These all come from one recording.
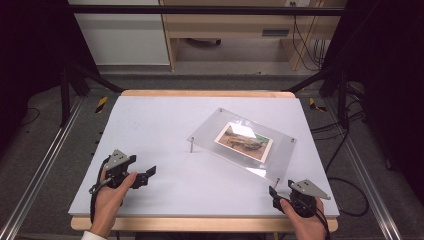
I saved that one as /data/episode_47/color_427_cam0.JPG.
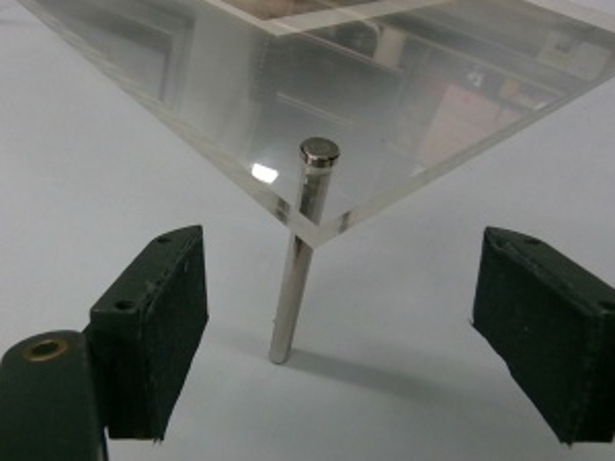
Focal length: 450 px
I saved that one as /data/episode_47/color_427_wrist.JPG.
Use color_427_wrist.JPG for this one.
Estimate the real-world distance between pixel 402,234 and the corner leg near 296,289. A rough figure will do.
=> ~6cm
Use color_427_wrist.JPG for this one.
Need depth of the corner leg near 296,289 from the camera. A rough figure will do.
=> Close to 10cm.
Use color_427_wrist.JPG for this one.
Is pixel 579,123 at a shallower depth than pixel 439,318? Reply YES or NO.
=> NO
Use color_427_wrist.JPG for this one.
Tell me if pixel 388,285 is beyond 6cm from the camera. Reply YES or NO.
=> YES
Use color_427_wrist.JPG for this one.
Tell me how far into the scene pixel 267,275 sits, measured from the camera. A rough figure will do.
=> The camera is 14cm from pixel 267,275.
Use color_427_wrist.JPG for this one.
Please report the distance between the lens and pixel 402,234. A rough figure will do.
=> 15cm, roughly.
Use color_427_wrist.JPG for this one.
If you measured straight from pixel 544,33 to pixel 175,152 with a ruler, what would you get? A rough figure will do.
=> I get 19cm.
